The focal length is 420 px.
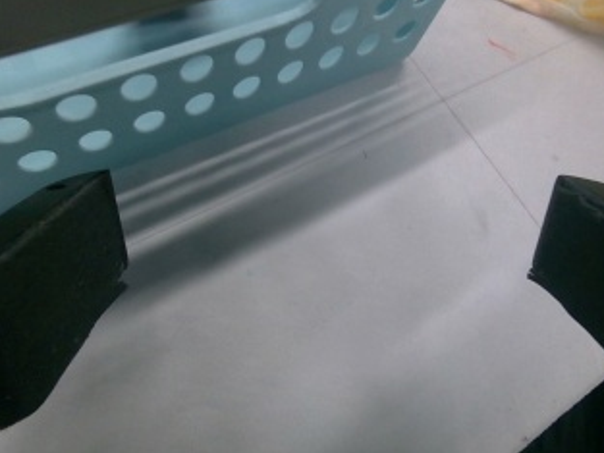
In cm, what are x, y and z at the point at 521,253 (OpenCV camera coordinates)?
(7.6, 0.9, 14.4)

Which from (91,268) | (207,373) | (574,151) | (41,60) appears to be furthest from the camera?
(574,151)

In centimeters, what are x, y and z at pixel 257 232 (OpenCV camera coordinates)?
(-1.4, 0.2, 13.4)

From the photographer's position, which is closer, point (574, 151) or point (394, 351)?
point (394, 351)

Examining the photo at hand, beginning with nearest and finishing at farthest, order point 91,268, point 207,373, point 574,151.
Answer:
point 91,268, point 207,373, point 574,151

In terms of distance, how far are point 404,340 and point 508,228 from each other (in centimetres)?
5.7

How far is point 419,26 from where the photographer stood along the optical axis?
0.145m

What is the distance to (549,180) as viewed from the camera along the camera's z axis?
15.7cm

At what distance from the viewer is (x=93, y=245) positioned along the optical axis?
0.076 metres

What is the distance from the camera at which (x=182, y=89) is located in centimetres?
11.1

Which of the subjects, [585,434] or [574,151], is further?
[574,151]

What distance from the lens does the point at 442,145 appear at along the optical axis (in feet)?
0.511

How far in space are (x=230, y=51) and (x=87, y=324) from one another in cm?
7.2

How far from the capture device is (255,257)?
0.429 ft

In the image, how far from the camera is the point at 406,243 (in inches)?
5.50

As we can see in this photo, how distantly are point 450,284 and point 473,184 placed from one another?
0.040m

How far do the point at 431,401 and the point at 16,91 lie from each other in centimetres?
16.4

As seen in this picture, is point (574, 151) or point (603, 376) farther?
point (574, 151)

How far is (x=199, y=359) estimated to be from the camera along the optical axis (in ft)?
0.387

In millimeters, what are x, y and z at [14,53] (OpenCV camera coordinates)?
(-45, -27, 64)

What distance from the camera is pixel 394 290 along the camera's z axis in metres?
0.133

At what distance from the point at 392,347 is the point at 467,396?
26mm

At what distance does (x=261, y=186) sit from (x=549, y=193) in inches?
4.19
